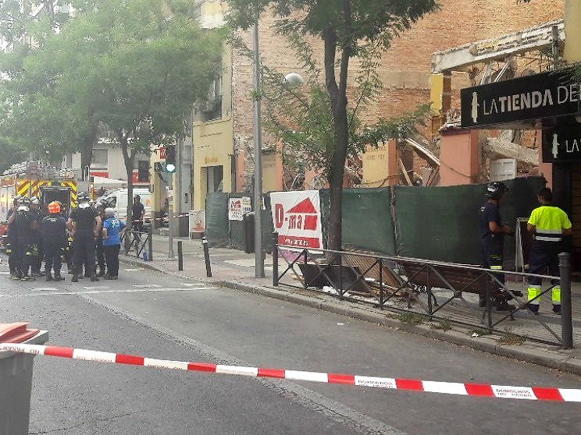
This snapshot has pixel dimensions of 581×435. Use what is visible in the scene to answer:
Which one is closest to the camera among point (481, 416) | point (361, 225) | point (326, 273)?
point (481, 416)

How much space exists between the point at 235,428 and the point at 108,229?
40.0 feet

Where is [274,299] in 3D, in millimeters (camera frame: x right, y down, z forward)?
(-296, 1532, 13643)

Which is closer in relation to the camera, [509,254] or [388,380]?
[388,380]

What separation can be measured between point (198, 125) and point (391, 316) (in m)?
22.5

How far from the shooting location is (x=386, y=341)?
9303 millimetres

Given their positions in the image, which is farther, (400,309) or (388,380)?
(400,309)

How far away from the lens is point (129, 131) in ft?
82.2

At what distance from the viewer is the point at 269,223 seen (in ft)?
74.2

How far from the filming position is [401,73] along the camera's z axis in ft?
99.6

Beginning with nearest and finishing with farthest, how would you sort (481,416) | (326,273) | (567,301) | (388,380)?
(388,380) < (481,416) < (567,301) < (326,273)

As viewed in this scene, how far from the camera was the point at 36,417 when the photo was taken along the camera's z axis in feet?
19.5

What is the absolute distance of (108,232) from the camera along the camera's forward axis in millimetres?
17083

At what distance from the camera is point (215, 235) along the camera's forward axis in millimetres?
25910

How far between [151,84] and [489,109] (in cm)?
1299

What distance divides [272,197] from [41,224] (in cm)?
552

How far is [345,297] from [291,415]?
21.5ft

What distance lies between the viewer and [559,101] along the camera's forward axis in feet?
39.8

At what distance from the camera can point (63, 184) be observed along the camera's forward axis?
24.3m

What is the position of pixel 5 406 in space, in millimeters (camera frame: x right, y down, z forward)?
(-1559, 1037, 4052)

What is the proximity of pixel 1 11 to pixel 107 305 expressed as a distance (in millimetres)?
27016

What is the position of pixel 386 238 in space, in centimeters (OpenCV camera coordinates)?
(221, 48, 1686)

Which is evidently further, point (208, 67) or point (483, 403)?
point (208, 67)
